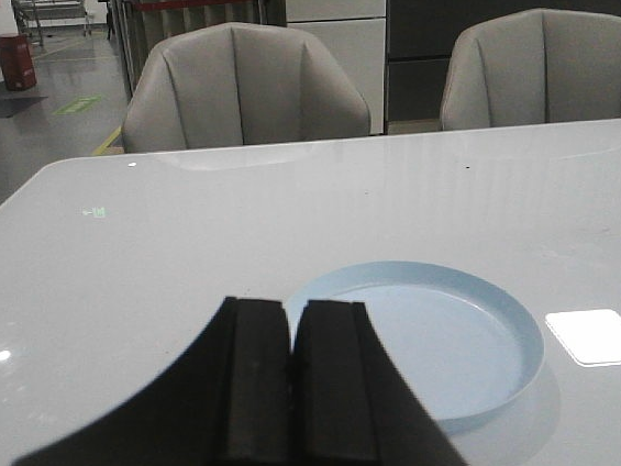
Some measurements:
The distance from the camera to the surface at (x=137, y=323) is 17.4 in.
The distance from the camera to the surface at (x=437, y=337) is 16.2 in.
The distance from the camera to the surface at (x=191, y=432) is 2.8 in.
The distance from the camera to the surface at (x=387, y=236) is 22.5 in.
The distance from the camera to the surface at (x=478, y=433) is 12.9 in.
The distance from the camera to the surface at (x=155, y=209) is 26.3 in.
